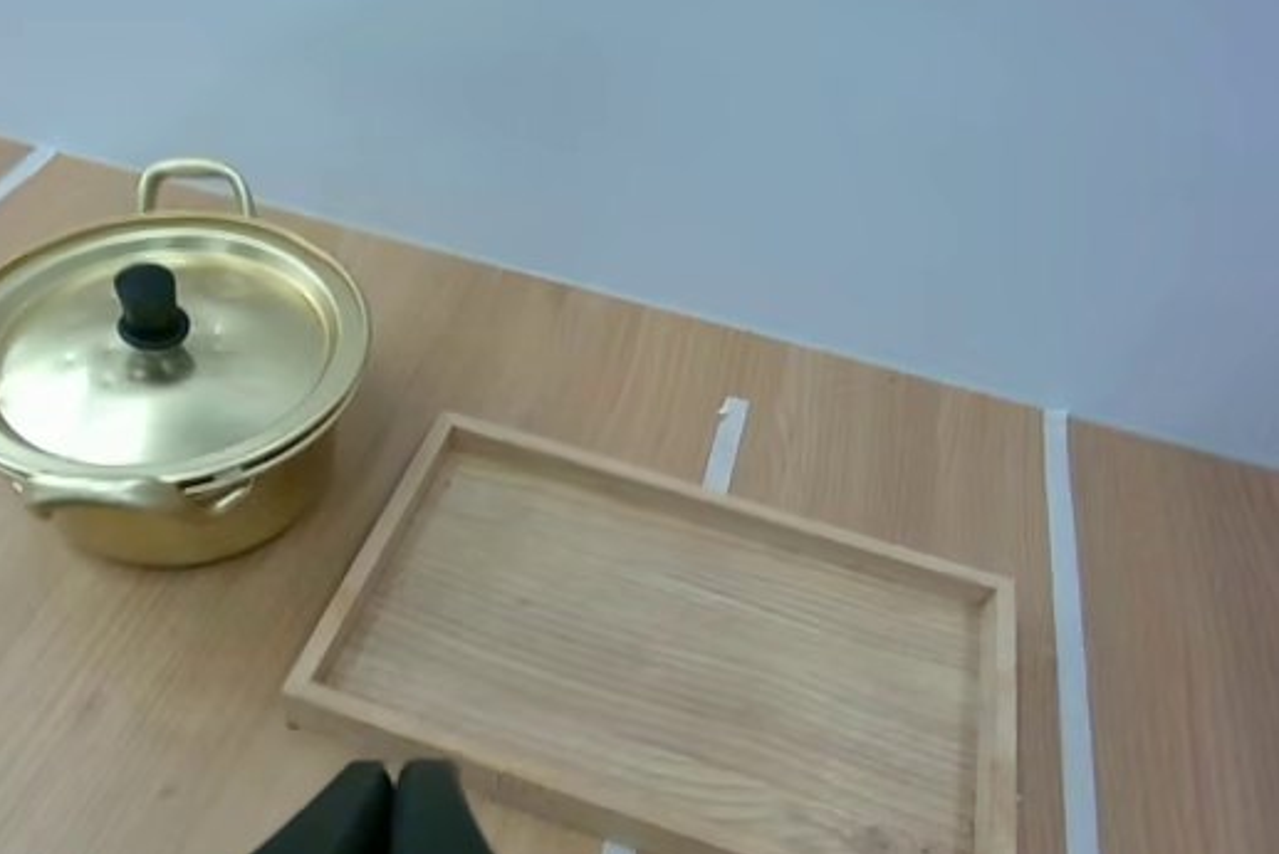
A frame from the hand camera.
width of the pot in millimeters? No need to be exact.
165 mm

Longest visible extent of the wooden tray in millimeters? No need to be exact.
260 mm

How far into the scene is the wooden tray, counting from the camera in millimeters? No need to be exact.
383 mm

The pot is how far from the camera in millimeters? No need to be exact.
365 mm

